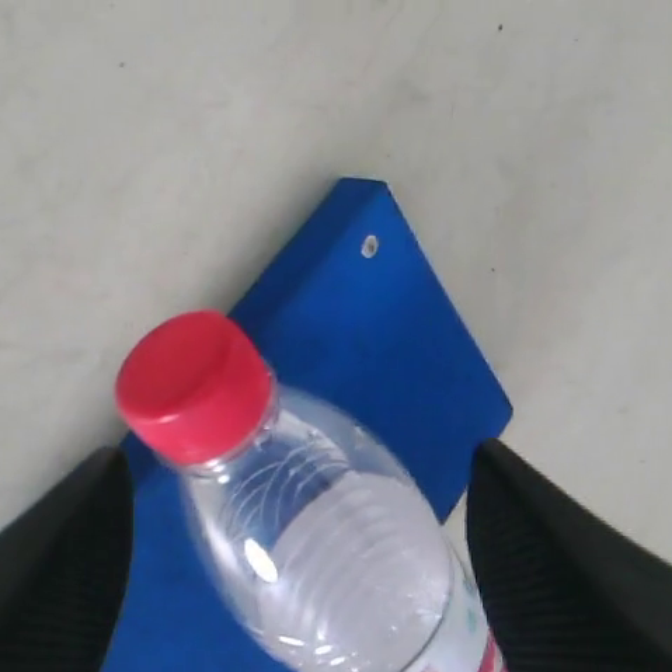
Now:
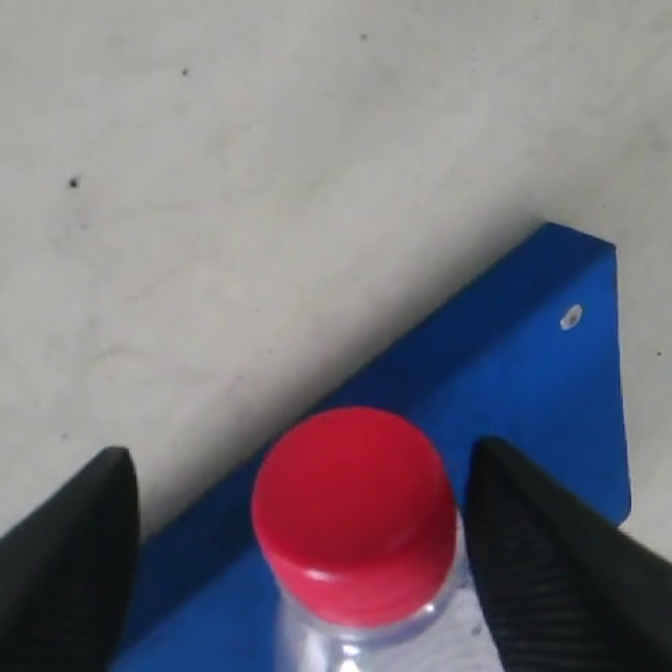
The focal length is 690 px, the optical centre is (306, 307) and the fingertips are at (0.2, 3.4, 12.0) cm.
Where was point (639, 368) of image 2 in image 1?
[479, 287]
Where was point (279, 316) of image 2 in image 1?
[125, 295]
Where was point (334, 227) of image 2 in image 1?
[149, 215]
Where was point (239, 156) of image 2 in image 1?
[47, 174]
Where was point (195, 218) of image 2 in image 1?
[26, 229]
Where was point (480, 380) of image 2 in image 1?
[305, 312]
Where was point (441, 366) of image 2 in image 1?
[270, 308]
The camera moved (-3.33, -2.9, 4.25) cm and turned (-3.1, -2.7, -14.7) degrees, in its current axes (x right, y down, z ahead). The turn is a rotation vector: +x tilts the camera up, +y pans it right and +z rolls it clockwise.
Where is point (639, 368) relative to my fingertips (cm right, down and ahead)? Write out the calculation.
Match in image 1: (479, 287)
Lens distortion: small
With the camera's turn undone = (479, 287) rotated by (3.1, 2.7, 14.7) degrees = (518, 299)
Shift in x = 518 - 639 = -121 px
Pixels from centre = 518 - 306 = 212 px
Depth = (focal length · move right - pixels from centre · move ahead) / shift = (690 · (-3.33) - 212 · 4.25) / (-121) = (-2297.7 - 901) / (-121) = -3198.7 / (-121) = 26.4 cm
Right of the camera = (x - centre x) · depth / focal length = (639 - 306) · 26.4 / 690 = 12.7 cm
Down from the camera = (y - centre y) · depth / focal length = (368 - 307) · 26.4 / 690 = 2.3 cm
Offset = (right, down, depth) - fingertips = (12.7, 2.3, 26.4) - (0.2, 3.4, 12.0) = (12.5, -1.1, 14.4) cm
Between the fingers? no
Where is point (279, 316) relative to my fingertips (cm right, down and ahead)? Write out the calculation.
Match in image 1: (125, 295)
Lens distortion: small
With the camera's turn undone = (125, 295) rotated by (3.1, 2.7, 14.7) degrees = (172, 217)
Shift in x = 172 - 279 = -107 px
Pixels from centre = 172 - 306 = -134 px
Depth = (focal length · move right - pixels from centre · move ahead) / shift = (690 · (-3.33) - (-134) · 4.25) / (-107) = (-2297.7 - (-569.5)) / (-107) = -1728.2 / (-107) = 16.2 cm
Right of the camera = (x - centre x) · depth / focal length = (279 - 306) · 16.2 / 690 = -0.6 cm
Down from the camera = (y - centre y) · depth / focal length = (316 - 307) · 16.2 / 690 = 0.2 cm
Offset = (right, down, depth) - fingertips = (-0.6, 0.2, 16.2) - (0.2, 3.4, 12.0) = (-0.8, -3.2, 4.2) cm
Between the fingers? no
